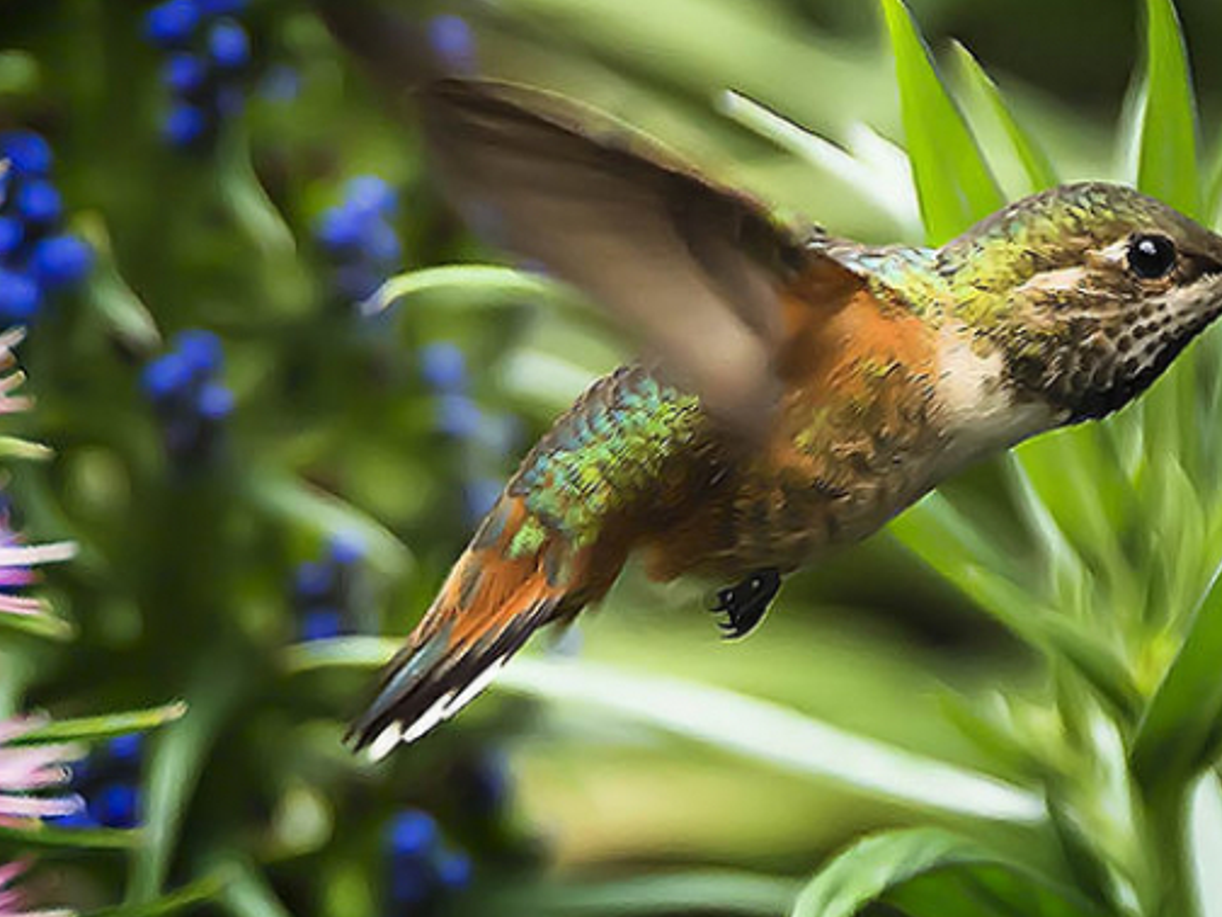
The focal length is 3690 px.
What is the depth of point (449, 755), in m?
0.332
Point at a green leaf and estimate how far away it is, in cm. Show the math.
Pixel: (728, 733)
Endpoints: (306, 646), (1041, 806)
Span in the image = √((1041 - 306)² + (806 - 646)²) = 752 px
True span ≈ 5.9 cm
Depth = focal length × true span / span in the image = 3690 × 5.9 / 752 = 29.0 cm
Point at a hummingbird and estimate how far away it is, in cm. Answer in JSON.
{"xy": [777, 369], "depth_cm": 25.6}
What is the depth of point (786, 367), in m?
0.257
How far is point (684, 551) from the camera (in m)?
0.267
